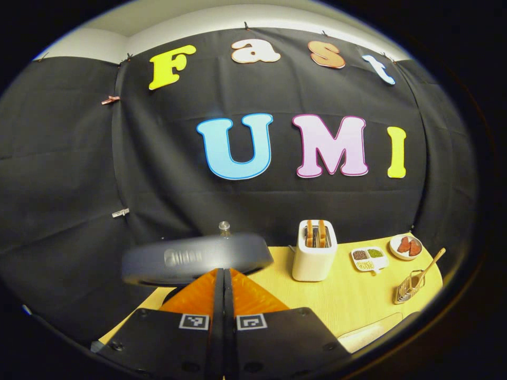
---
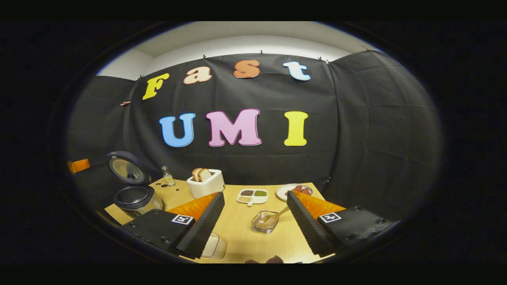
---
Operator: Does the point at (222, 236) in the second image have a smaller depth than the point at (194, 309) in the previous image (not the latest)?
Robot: No
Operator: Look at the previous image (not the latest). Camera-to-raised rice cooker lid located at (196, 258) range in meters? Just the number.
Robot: 0.147
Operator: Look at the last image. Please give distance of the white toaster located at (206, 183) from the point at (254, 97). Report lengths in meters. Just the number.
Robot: 0.630
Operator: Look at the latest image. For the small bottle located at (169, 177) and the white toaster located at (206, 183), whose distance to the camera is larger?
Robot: small bottle
